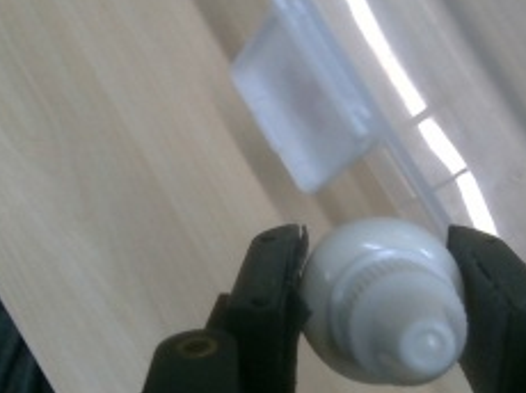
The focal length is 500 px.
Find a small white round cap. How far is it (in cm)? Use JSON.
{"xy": [383, 300], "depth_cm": 7.7}
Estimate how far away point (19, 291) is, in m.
0.275
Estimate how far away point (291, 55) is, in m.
0.197
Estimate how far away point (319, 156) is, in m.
0.211
